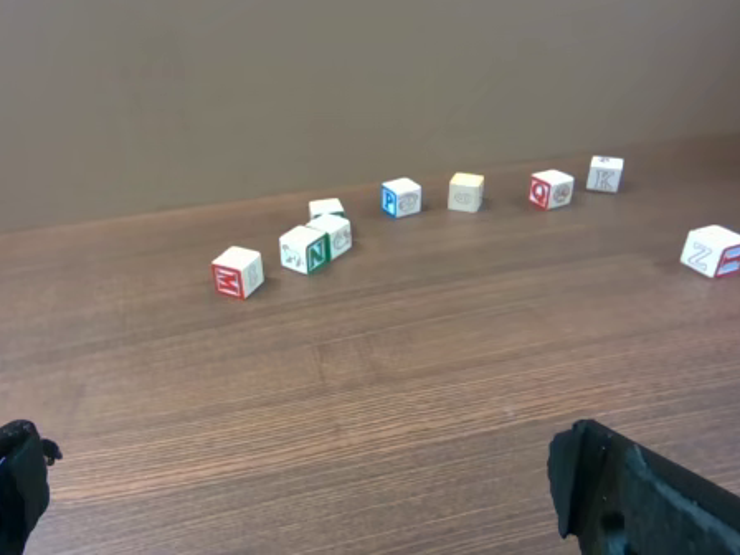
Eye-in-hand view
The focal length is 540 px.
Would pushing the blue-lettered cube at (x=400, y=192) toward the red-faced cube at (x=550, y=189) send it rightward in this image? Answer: yes
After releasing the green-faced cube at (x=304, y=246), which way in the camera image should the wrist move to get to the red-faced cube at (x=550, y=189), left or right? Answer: right
